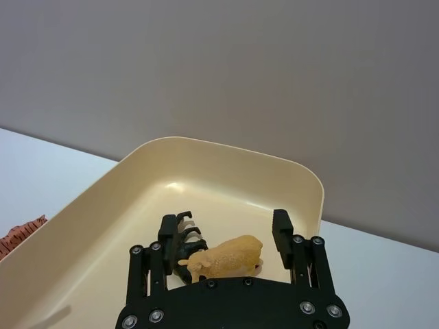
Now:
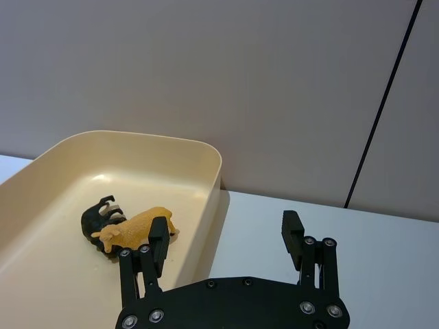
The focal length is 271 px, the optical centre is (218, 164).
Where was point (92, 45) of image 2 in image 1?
[189, 46]
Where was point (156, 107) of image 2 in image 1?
[249, 118]
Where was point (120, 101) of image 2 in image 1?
[208, 108]
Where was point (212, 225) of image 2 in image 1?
hidden
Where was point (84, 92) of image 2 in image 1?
[170, 95]
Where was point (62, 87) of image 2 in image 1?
[147, 88]
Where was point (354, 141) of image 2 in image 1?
out of view
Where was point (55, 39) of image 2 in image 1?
[149, 37]
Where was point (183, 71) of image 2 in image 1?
[292, 81]
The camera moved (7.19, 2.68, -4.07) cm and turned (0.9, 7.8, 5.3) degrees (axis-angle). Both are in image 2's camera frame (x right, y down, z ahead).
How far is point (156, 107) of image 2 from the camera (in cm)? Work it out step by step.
In image 1: (249, 118)
Lens distortion: small
With the camera's turn undone = (249, 118) rotated by (-0.9, -7.8, -5.3) degrees = (208, 122)
Shift in x = 208 - 156 = 52 px
Pixels from centre = 208 - 218 = -10 px
Depth = (focal length * move right - pixels from centre * move ahead) / shift = (271 * 7.19 - (-10) * (-4.07)) / 52 = (1948.49 - 40.7) / 52 = 1907.79 / 52 = 36.7 cm
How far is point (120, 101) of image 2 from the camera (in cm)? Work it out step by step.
In image 1: (208, 108)
Lens distortion: small
With the camera's turn undone = (208, 108) rotated by (-0.9, -7.8, -5.3) degrees = (166, 114)
Shift in x = 166 - 120 = 46 px
Pixels from centre = 166 - 218 = -52 px
Depth = (focal length * move right - pixels from centre * move ahead) / shift = (271 * 7.19 - (-52) * (-4.07)) / 46 = (1948.49 - 211.64) / 46 = 1736.85 / 46 = 37.8 cm
